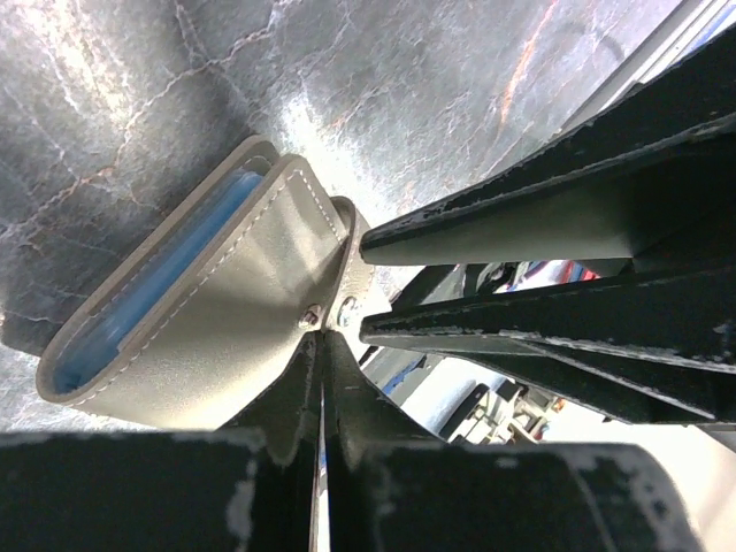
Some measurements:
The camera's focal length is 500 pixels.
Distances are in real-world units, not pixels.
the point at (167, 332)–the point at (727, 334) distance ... 0.10 m.
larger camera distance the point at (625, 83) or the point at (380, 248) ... The point at (625, 83).
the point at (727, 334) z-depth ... 0.08 m.
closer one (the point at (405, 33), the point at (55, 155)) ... The point at (55, 155).
